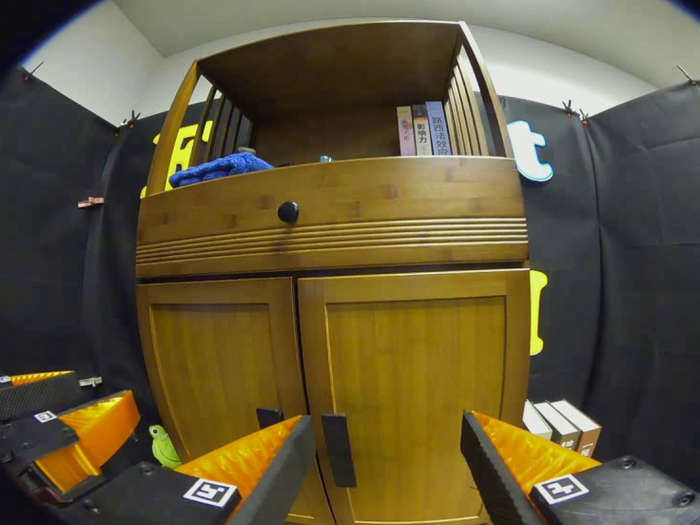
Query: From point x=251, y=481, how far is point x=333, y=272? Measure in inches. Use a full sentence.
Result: Going straight from point x=251, y=481 to point x=333, y=272 covers 11.3 in.
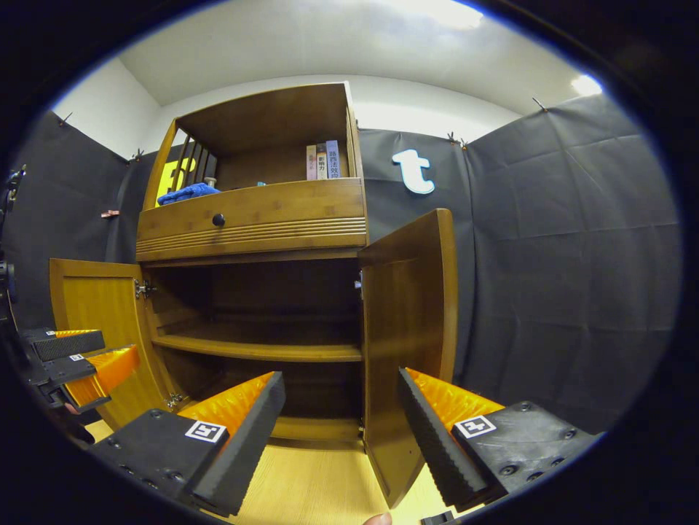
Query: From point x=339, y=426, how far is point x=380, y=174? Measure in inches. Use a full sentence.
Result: Going straight from point x=339, y=426 to point x=380, y=174 covers 43.8 in.
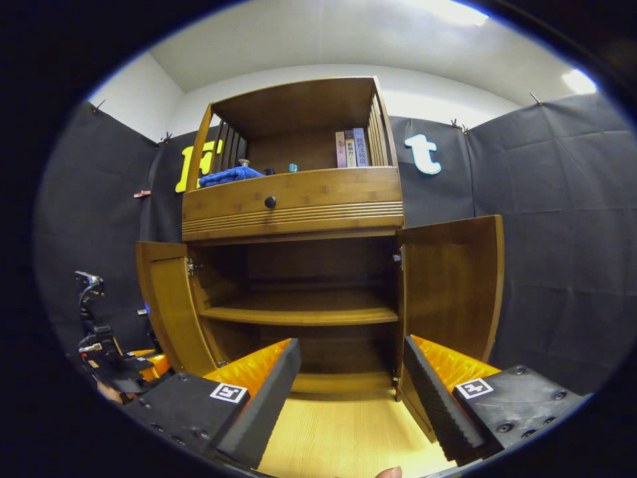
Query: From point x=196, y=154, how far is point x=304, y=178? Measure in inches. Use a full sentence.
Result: Going straight from point x=196, y=154 to point x=304, y=178 covers 15.3 in.
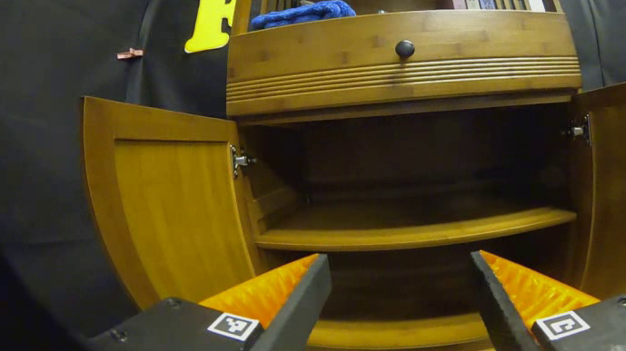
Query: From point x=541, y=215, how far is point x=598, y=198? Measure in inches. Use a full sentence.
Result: Going straight from point x=541, y=215 to point x=598, y=198 covers 4.4 in.
